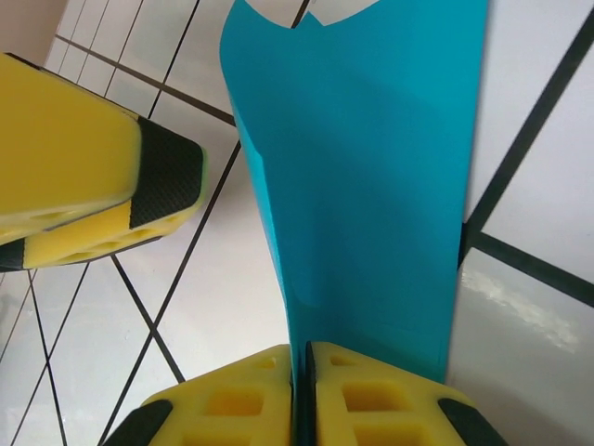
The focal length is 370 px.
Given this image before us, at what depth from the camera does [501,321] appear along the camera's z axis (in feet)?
0.253

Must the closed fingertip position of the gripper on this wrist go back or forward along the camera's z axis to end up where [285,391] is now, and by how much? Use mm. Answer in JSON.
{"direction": "back", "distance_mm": 27}

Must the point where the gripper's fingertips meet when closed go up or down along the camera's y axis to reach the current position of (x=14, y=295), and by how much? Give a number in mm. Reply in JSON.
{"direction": "down", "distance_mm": 32}

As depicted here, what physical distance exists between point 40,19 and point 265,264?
1.915 ft

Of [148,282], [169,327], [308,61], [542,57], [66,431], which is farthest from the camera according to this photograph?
[66,431]

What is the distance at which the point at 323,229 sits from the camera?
0.109 metres

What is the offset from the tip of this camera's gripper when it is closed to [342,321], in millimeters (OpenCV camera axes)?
(10, -9, 6)

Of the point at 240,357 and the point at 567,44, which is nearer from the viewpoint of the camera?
the point at 567,44

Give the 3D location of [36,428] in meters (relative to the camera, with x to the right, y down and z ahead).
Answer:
(-0.170, 0.132, 0.238)

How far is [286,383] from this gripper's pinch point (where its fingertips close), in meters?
0.025

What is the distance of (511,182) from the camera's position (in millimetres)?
81

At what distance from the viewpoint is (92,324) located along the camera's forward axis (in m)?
0.214

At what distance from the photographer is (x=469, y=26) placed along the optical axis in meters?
0.094

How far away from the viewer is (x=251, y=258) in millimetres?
134

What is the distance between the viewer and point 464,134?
0.089 meters

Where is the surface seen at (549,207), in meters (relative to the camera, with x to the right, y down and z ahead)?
(0.053, -0.004, 0.076)

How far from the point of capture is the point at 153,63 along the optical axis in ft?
0.774

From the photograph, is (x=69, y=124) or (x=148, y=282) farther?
(x=148, y=282)

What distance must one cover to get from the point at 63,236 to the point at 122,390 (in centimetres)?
10.8

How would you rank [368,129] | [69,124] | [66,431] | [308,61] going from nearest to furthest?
1. [69,124]
2. [368,129]
3. [308,61]
4. [66,431]

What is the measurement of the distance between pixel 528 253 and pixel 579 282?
10 millimetres

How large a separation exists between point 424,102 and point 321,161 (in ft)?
0.111

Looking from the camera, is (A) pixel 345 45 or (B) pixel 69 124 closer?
(B) pixel 69 124

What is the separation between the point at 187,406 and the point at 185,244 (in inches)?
4.31

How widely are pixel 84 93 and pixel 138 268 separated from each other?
14.1 cm

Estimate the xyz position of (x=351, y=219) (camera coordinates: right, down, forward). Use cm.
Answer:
(1.5, -0.2, 10.4)

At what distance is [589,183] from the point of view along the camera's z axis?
72 millimetres
